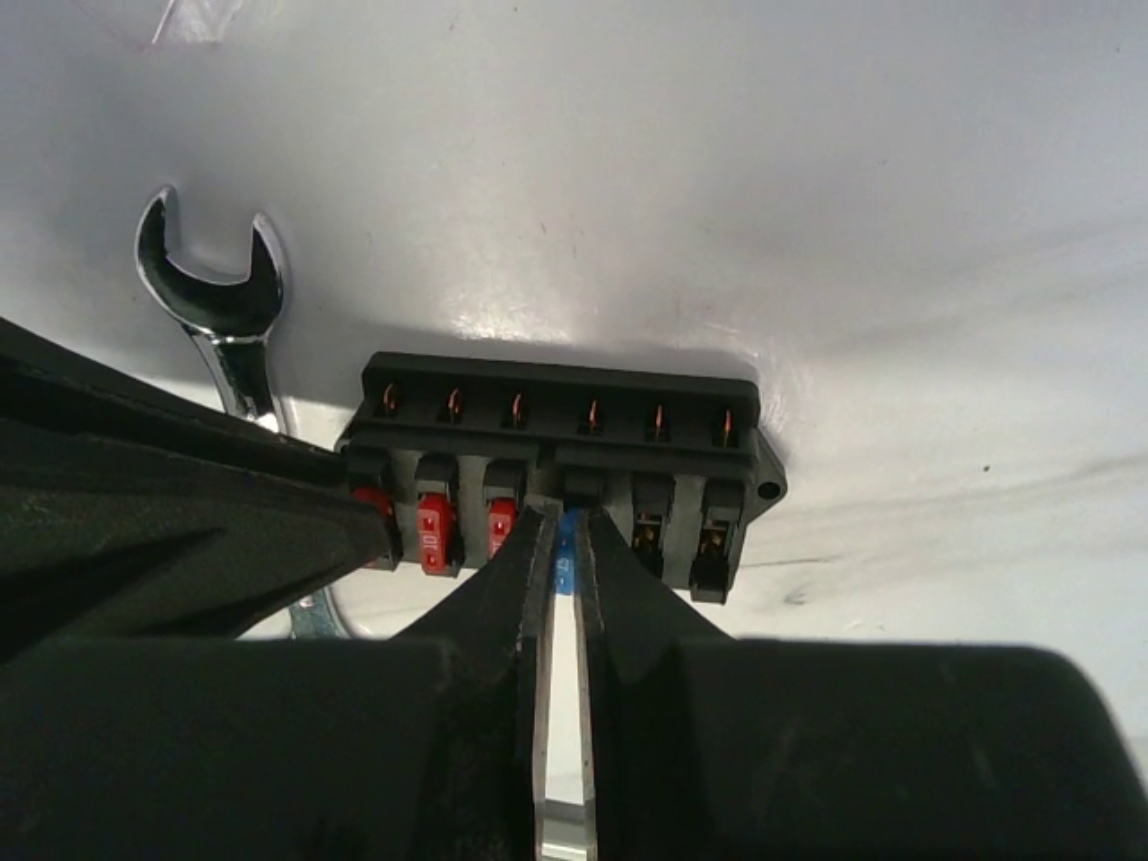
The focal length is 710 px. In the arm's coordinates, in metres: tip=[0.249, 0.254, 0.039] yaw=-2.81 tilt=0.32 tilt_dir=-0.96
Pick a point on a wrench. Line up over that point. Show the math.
Wrench: at (225, 314)
Spot straight below the gripper: (558, 492)
Gap right in the picture ≈ -0.080 m
Gap up in the picture ≈ 0.032 m
Picture right, in the arm's axes = (cos(yaw), sin(yaw)) = (cos(-2.81), sin(-2.81)) = (-0.946, -0.326)
Picture up, in the arm's axes = (-sin(yaw), cos(yaw)) = (0.326, -0.946)
Move = gap right × picture right + gap up × picture up = -0.080 × (-0.946, -0.326) + 0.032 × (0.326, -0.946) = (0.086, -0.004) m
New position = tip + move = (0.249, 0.254) + (0.086, -0.004) = (0.335, 0.250) m
Distance to move = √(0.086² + (-0.004)²) = 0.086 m
Already lined up (within 0.02 m)? 0.086 ≥ 0.02, so no
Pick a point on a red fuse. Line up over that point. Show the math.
Red fuse: at (436, 512)
Spot straight below the gripper: (558, 492)
Gap right in the picture ≈ -0.025 m
Gap up in the picture ≈ 0.000 m
Picture right, in the arm's axes = (cos(yaw), sin(yaw)) = (cos(-2.81), sin(-2.81)) = (-0.946, -0.326)
Picture up, in the arm's axes = (-sin(yaw), cos(yaw)) = (0.326, -0.946)
Move = gap right × picture right + gap up × picture up = -0.025 × (-0.946, -0.326) + 0.000 × (0.326, -0.946) = (0.024, 0.008) m
New position = tip + move = (0.249, 0.254) + (0.024, 0.008) = (0.273, 0.262) m
Distance to move = √(0.024² + 0.008²) = 0.025 m
Already lined up (within 0.02 m)? 0.025 ≥ 0.02, so no
